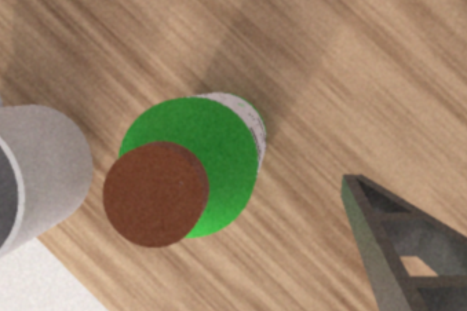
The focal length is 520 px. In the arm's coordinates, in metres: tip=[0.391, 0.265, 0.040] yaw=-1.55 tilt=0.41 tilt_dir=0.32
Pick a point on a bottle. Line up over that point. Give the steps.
Bottle: at (174, 179)
Spot straight below the gripper: (155, 157)
Gap right in the image ~ 0.005 m
Gap up in the image ~ -0.006 m
Image right, in the arm's axes = (cos(yaw), sin(yaw)) = (cos(-1.55), sin(-1.55)) = (0.021, -1.000)
Image up, in the arm's axes = (-sin(yaw), cos(yaw)) = (1.000, 0.021)
Move = gap right * image right + gap up * image up = 0.005 * (0.021, -1.000) + (-0.006) * (1.000, 0.021) = (-0.006, -0.005) m
Goal = tip + move = (0.391, 0.265) + (-0.006, -0.005) = (0.385, 0.260) m
Distance to move = sqrt((-0.006)**2 + (-0.005)**2) = 0.008 m
Lined up already (within 0.02 m)? 0.008 < 0.02, so yes
